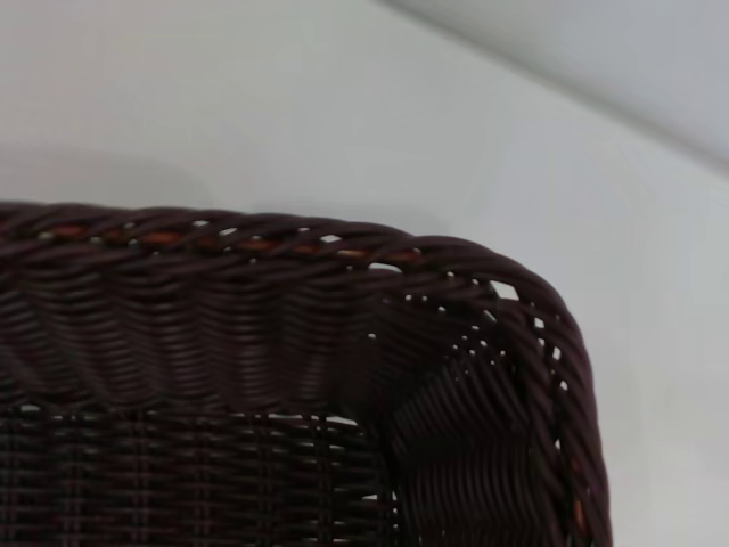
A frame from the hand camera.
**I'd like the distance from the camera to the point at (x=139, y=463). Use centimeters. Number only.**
25.2

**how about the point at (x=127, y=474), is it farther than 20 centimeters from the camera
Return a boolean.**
True

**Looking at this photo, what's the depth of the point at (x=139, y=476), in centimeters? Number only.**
25.0

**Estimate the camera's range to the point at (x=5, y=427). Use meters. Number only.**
0.241

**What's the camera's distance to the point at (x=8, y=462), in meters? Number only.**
0.238

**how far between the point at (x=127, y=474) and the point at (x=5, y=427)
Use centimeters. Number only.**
4.4

